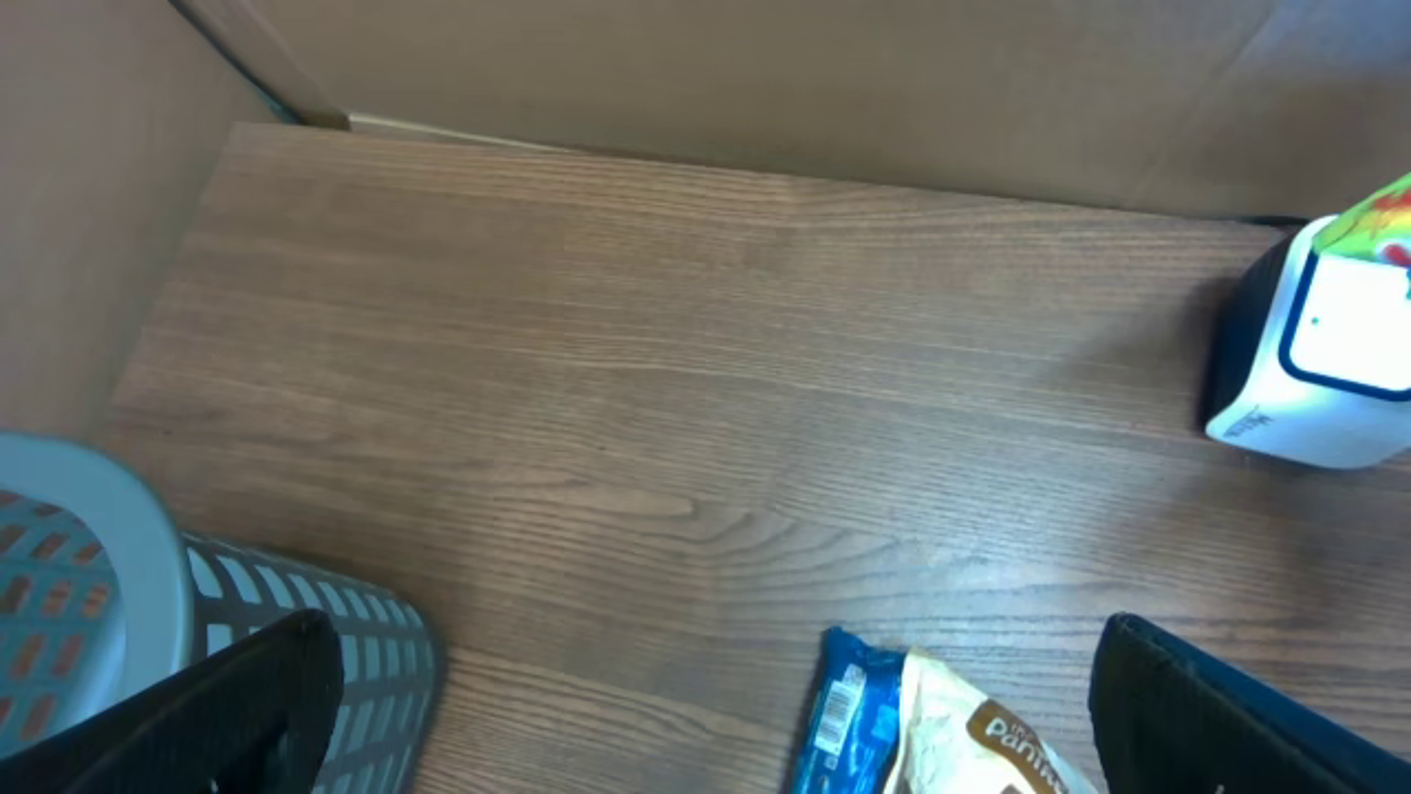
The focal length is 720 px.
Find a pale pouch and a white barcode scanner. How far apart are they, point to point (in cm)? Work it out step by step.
Pale pouch: at (973, 750), depth ~ 38.5 cm
White barcode scanner: at (1310, 360), depth ~ 38.9 cm
Difference in the image plane ~ 28.3 cm
Depth difference = 38.9 - 38.5 = 0.4 cm
Total distance = sqrt(difference in the image plane**2 + depth difference**2) = sqrt(28.3**2 + 0.4**2) = 28.3 cm
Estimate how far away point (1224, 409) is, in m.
0.42
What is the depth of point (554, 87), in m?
0.54
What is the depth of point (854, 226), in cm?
52.6
